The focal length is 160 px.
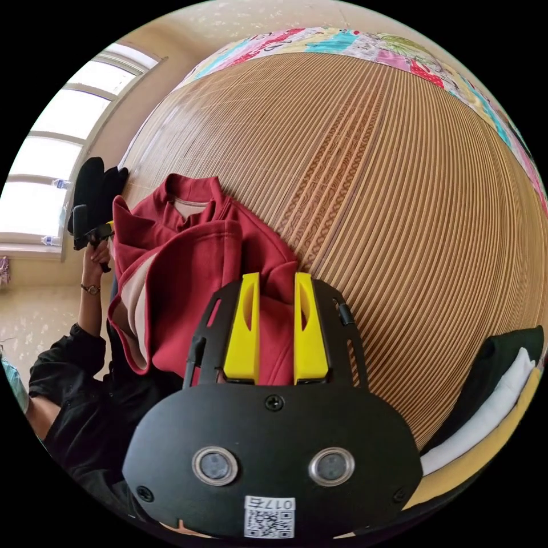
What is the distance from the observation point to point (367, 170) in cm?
13.2

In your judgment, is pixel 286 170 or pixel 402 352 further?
pixel 286 170

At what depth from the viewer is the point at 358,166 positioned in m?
0.135

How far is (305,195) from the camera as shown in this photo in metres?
0.156

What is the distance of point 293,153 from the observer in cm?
16.2

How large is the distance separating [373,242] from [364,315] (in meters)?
0.069

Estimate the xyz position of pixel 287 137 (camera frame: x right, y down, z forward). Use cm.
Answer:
(2.0, -18.9, 16.5)

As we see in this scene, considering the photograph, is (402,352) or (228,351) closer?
(228,351)

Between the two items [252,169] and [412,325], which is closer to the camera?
[412,325]

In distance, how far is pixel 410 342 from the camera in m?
0.113

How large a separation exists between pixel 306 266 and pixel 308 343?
0.095m

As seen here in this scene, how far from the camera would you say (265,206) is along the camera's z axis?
172 mm

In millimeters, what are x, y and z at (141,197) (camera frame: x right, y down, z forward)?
(-340, -211, 296)

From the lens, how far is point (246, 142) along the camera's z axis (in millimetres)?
186

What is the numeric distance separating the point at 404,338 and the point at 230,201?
0.244 metres

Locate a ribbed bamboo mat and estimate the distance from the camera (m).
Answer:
[399, 188], 0.119 m

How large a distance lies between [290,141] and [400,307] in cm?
23.1

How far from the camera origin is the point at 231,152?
0.195 metres
